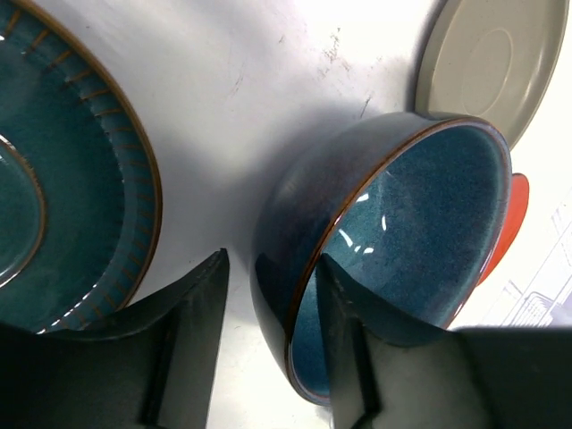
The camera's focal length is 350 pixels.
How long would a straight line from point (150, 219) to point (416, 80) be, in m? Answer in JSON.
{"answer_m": 0.161}
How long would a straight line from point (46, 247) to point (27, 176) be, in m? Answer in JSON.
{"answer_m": 0.026}
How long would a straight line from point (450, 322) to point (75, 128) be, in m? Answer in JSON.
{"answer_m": 0.204}
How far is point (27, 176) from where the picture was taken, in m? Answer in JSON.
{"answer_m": 0.108}
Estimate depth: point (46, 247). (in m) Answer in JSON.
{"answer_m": 0.119}
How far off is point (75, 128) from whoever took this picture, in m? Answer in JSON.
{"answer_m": 0.109}
